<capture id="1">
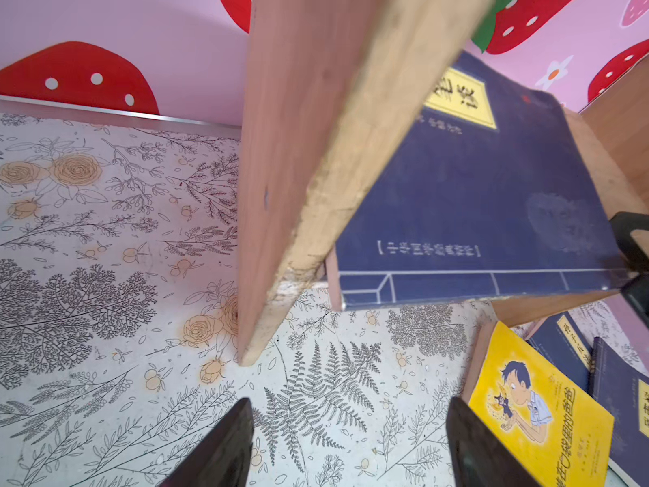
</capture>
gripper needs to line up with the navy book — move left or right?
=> right
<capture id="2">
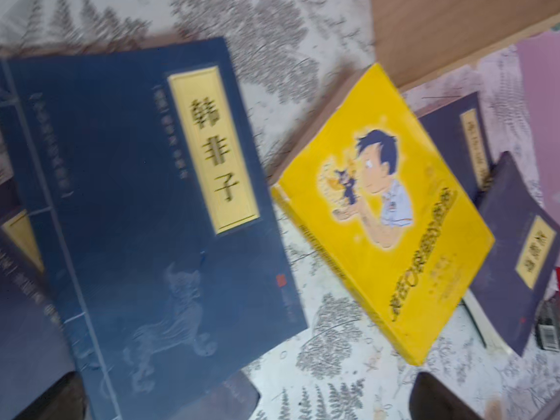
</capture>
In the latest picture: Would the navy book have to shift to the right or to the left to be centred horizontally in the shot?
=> right
